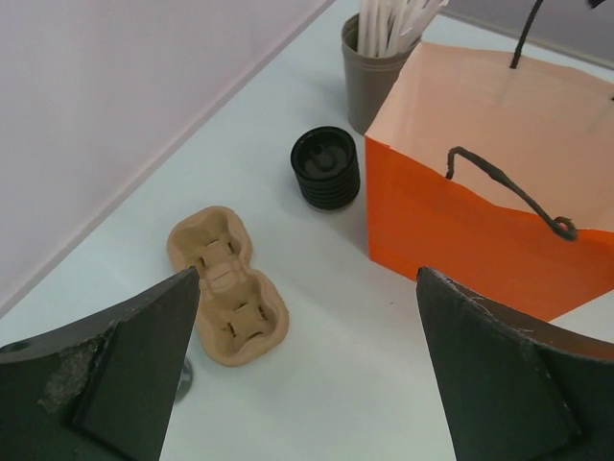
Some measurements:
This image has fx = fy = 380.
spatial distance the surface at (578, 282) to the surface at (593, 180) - 9.9 cm
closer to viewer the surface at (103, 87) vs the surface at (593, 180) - the surface at (593, 180)
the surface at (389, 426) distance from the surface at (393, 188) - 28.2 cm
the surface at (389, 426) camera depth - 42.8 cm
